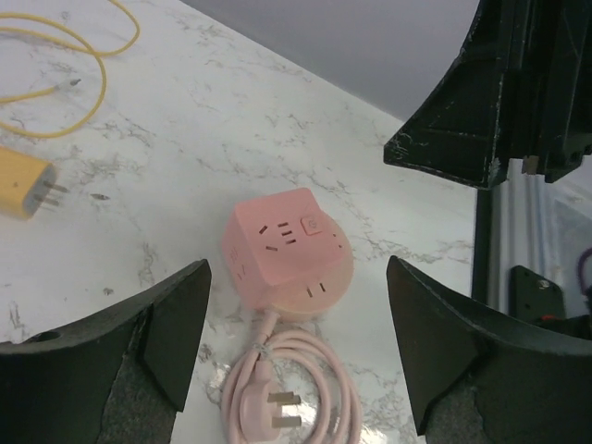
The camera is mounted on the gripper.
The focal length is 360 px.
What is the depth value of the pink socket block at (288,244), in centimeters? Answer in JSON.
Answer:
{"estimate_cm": 23.2}
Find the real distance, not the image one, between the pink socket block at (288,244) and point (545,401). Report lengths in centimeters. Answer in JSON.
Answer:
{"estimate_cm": 18.3}
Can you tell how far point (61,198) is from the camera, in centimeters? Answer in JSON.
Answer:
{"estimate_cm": 28.3}
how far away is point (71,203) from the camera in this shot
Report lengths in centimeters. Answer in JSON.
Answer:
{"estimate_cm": 28.3}
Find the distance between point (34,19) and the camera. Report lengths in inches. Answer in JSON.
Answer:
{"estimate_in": 13.8}
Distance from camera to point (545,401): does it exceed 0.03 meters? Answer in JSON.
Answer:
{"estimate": true}
